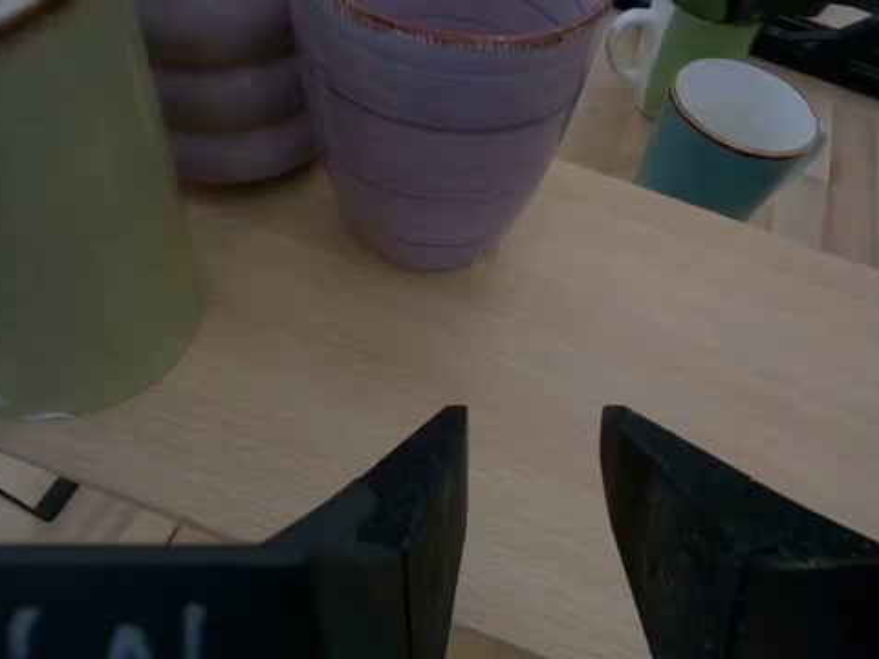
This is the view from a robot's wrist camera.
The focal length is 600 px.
Operator: When rendering a z-buffer whose values increase with distance from the camera, which has the smaller value, the ribbed lavender mug at (442, 79) or the teal-sided mug at (738, 136)?
A. the teal-sided mug B. the ribbed lavender mug
Robot: B
Operator: Cutting a strip off one side of this photo to lose the teal-sided mug at (738, 136) but keep the ribbed lavender mug at (442, 79), which side should I cut, left or right?
A. right B. left
Robot: A
Operator: If the photo were cut vertically halfway between the ribbed lavender mug at (442, 79) and the teal-sided mug at (738, 136), would the teal-sided mug at (738, 136) be on the left or right piece?
A. right B. left
Robot: A
Operator: With two side-by-side cameras at this spot, which would have the bigger pixel offset between views: the teal-sided mug at (738, 136) or the ribbed lavender mug at (442, 79)?
A. the ribbed lavender mug B. the teal-sided mug
Robot: A
